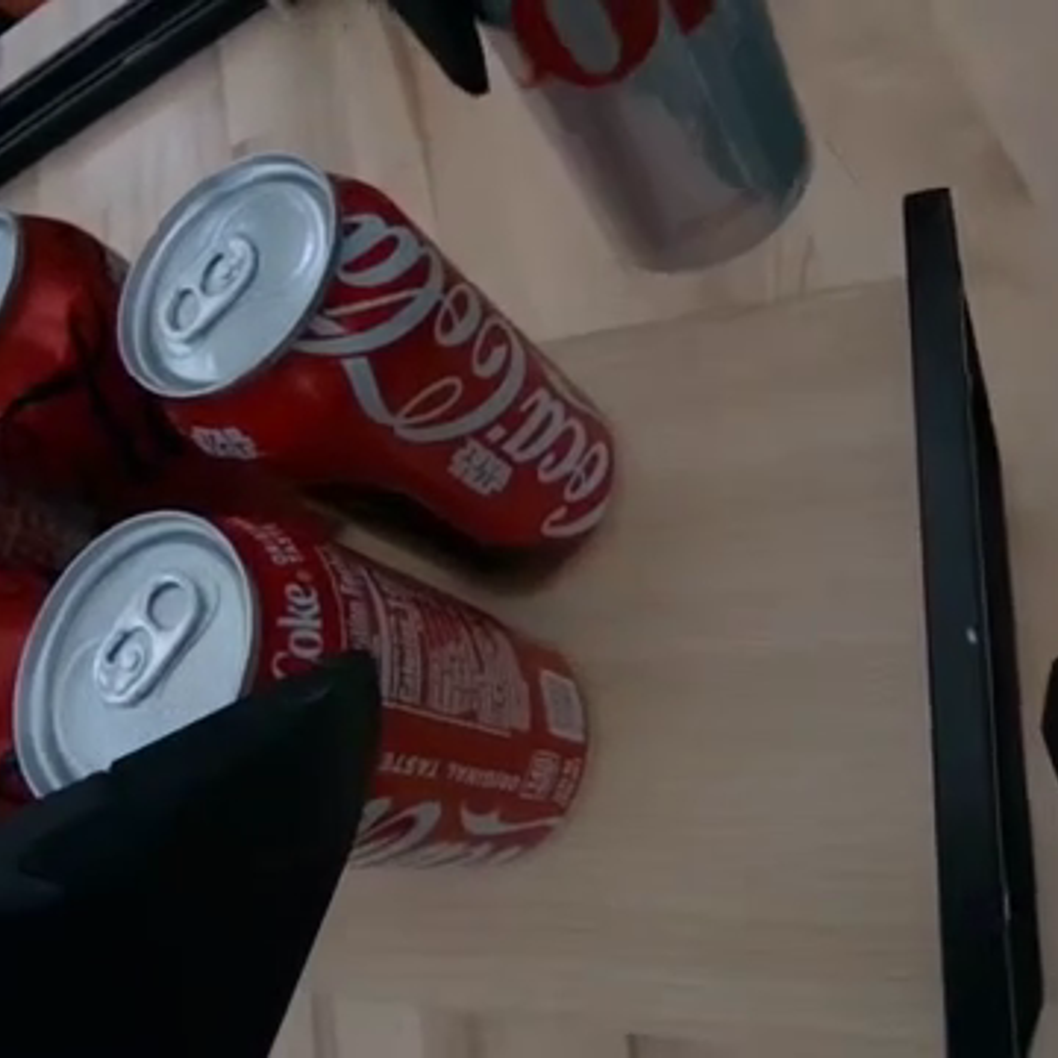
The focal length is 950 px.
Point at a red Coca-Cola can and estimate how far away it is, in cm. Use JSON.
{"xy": [201, 603], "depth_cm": 15.6}
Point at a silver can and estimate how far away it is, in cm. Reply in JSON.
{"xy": [650, 74], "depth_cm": 21.2}
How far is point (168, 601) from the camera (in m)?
0.159
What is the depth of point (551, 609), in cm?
27.1
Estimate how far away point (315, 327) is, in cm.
16.8
